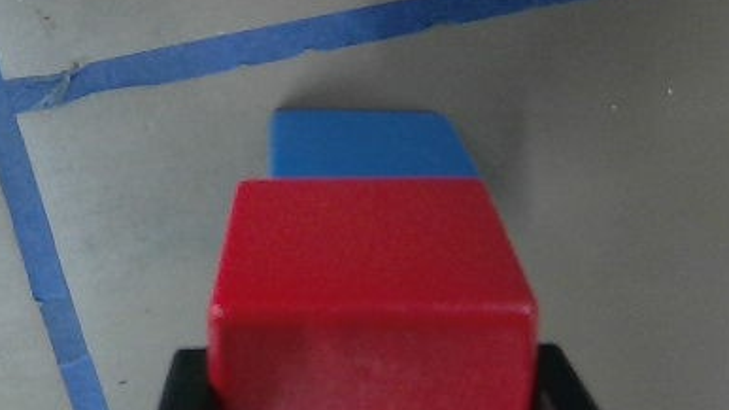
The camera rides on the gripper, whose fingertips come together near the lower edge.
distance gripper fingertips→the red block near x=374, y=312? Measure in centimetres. approx. 3.1 cm
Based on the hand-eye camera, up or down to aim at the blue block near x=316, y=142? up
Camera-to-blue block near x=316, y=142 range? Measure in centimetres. approx. 21.8 cm
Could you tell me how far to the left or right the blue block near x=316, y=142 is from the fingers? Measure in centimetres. left 0.8 cm
